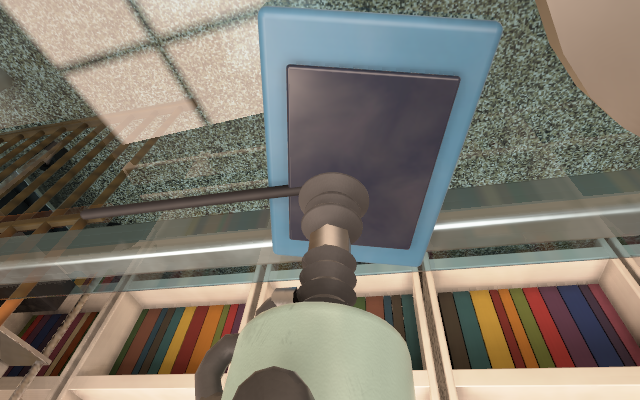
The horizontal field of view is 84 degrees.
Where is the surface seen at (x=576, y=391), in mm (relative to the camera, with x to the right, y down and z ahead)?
(696, 520, 957)

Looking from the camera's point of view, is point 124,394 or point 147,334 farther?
point 147,334

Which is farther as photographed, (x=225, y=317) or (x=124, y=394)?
(x=225, y=317)

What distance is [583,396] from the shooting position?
97.3 centimetres

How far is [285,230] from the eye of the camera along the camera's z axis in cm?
26.3

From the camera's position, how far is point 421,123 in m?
0.195

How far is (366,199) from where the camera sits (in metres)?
0.122

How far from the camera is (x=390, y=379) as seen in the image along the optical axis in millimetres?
63

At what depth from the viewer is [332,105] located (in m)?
0.193

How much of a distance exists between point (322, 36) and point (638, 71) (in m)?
0.147

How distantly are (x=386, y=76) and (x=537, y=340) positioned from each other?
1.322 metres

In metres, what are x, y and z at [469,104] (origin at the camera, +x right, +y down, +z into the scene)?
(0.081, -0.052, 0.191)

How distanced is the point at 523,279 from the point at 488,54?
4.508ft

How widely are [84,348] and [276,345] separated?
5.543 feet

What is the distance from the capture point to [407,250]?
26.7 cm

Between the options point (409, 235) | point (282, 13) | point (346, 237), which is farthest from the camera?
point (409, 235)

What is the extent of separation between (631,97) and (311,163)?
0.165m

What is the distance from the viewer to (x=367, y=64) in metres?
0.181

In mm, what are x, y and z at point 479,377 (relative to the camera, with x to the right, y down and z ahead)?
(452, 503, 1001)

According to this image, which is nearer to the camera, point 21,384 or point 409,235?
point 409,235

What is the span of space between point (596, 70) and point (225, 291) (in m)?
1.517

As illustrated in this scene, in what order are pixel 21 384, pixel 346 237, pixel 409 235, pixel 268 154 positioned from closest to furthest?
pixel 346 237 → pixel 268 154 → pixel 409 235 → pixel 21 384

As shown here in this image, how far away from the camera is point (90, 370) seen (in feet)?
4.387
